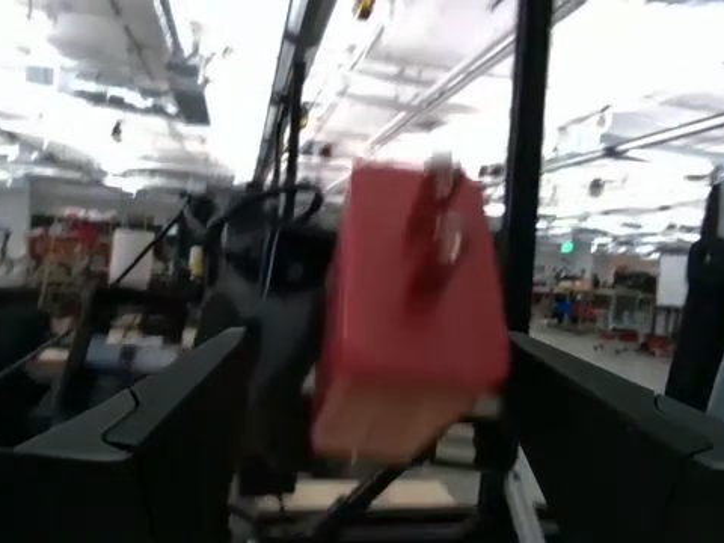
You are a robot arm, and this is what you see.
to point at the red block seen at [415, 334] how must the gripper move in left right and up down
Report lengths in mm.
right 5, up 17
